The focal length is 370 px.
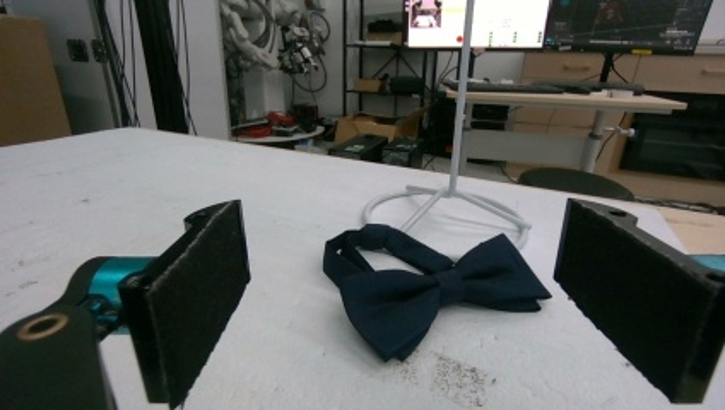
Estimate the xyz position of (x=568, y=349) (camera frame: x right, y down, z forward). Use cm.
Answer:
(10.2, 7.2, 18.3)

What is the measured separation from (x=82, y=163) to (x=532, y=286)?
0.52 meters

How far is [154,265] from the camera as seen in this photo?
0.214 feet

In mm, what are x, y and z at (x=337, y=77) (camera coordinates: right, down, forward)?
(-216, -1132, 3311)

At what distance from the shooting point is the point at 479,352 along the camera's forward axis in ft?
0.59

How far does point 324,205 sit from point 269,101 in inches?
116.59

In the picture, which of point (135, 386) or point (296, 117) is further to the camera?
point (296, 117)

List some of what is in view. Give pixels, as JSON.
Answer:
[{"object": "dark bow tie", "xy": [423, 289]}]

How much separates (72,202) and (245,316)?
25.7 centimetres

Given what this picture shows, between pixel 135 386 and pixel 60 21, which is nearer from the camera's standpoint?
pixel 135 386

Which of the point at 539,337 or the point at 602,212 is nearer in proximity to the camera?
the point at 602,212

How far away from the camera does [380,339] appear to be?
0.576 ft

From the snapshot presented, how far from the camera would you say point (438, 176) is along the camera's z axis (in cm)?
44.0

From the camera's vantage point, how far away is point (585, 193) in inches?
41.62

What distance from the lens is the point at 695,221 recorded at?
1.225 ft

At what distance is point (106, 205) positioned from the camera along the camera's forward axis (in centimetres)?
33.9

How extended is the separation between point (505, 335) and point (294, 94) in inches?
139.14

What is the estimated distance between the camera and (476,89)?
1412mm
